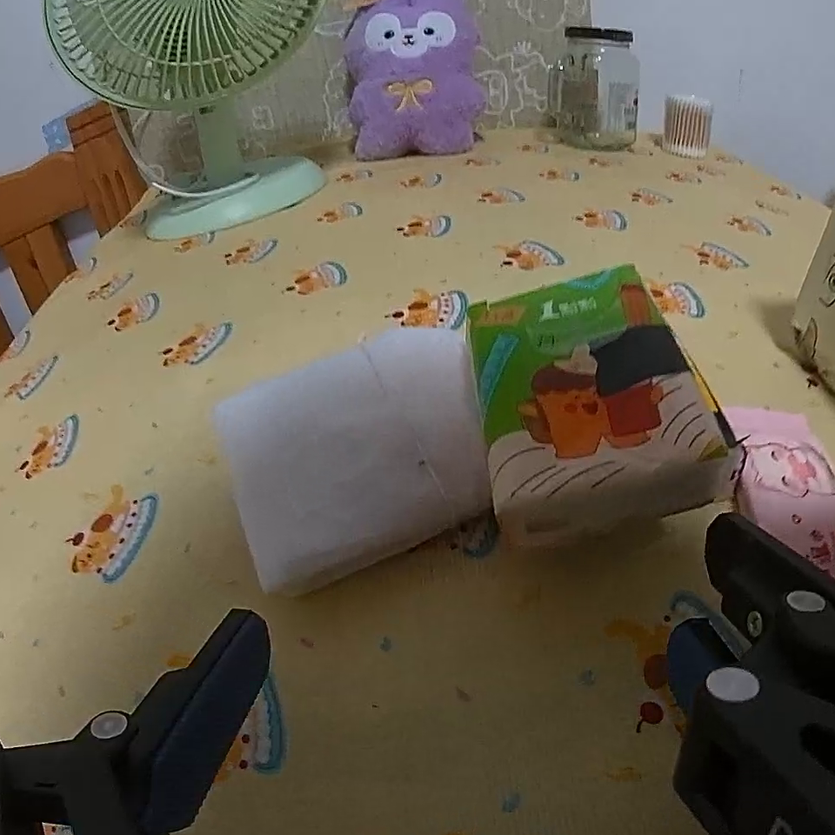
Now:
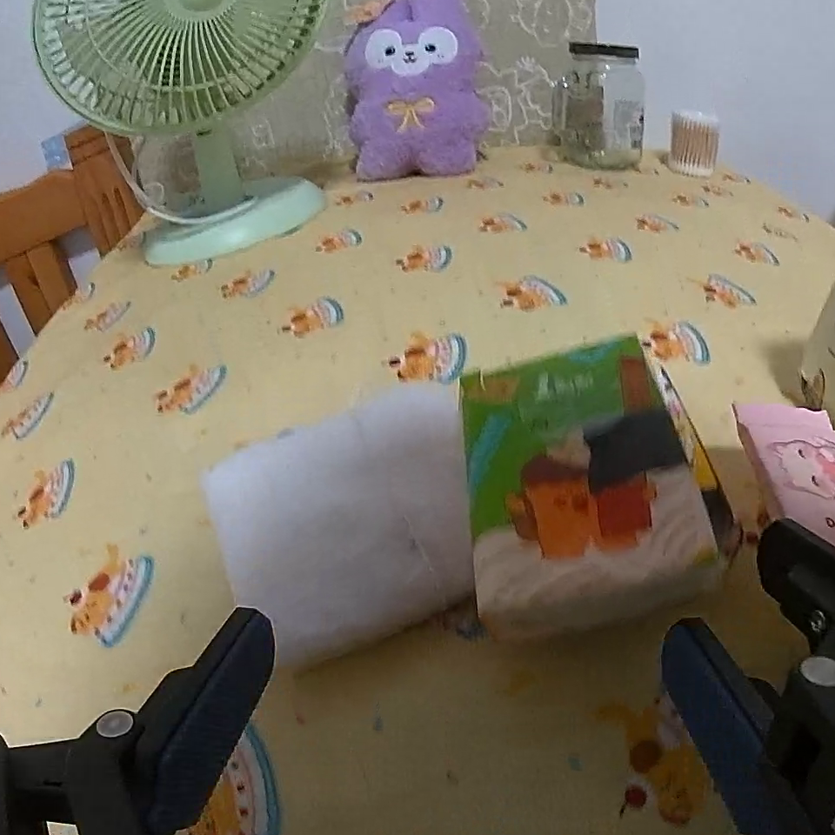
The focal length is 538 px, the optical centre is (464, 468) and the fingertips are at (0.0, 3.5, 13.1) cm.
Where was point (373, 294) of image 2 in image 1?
[375, 258]
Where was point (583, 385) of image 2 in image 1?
[586, 307]
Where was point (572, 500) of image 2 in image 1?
[582, 404]
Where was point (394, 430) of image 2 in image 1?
[403, 359]
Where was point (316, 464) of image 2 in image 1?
[327, 389]
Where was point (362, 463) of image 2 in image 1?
[372, 387]
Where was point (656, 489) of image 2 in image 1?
[662, 392]
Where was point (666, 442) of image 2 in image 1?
[669, 353]
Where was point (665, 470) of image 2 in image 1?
[670, 376]
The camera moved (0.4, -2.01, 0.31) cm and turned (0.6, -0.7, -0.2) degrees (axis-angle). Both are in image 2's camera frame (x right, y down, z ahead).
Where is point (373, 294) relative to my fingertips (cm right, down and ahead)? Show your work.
Same point in image 1: (375, 258)
Lens distortion: too large to triangulate
Estimated depth ≈ 28.5 cm
Right of the camera ≈ -5.0 cm
Down from the camera ≈ -9.7 cm
Offset = (right, down, depth) - fingertips = (-5.0, -9.7, 28.5) - (0.0, 3.5, 13.1) = (-5.0, -13.2, 15.4) cm
Would closing now pinch that exact spot? no
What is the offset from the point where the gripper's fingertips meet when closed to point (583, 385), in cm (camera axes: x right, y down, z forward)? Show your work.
Same point in image 1: (586, 307)
Lens distortion: too large to triangulate
Estimated depth ≈ 13.2 cm
Right of the camera = (x - centre x) × depth / focal length = (583 - 464) × 13.2 / 538 = 2.9 cm
Down from the camera = (y - centre y) × depth / focal length = (385 - 468) × 13.2 / 538 = -2.0 cm
Offset = (right, down, depth) - fingertips = (2.9, -2.0, 13.2) - (0.0, 3.5, 13.1) = (2.9, -5.5, 0.1) cm
Would closing now pinch that exact spot? no
